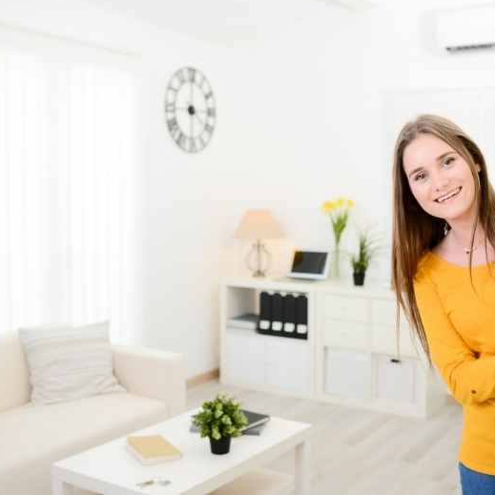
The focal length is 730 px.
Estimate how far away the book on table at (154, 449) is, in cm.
274.4
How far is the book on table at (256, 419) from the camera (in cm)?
308.2
